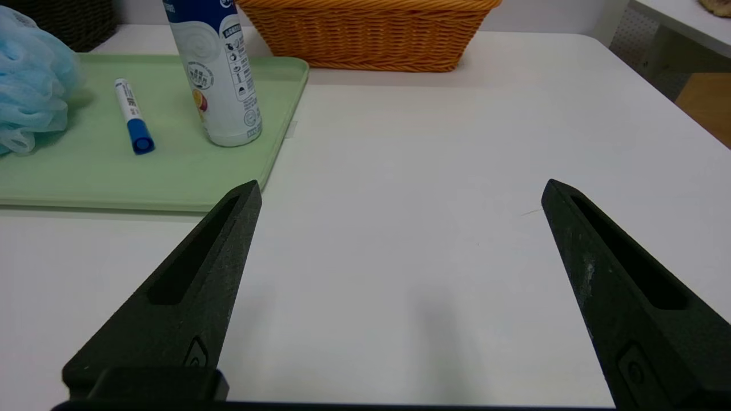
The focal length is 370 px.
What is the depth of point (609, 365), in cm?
8.1
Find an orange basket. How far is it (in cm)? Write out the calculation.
Location: (370, 34)
Edge pixels: (261, 36), (473, 36)
Size in pixels = 473 - 261 = 212 px
True size ≈ 24.1 cm
Distance from the camera = focal length · true size / size in pixels = 370 · 24.1 / 212 = 42.1 cm
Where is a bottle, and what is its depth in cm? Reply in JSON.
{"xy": [220, 75], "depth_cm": 27.6}
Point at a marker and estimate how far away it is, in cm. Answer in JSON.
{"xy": [132, 113], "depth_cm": 33.5}
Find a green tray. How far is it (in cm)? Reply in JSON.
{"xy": [172, 177], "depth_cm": 29.0}
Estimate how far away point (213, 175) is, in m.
0.293
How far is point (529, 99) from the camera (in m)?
0.398
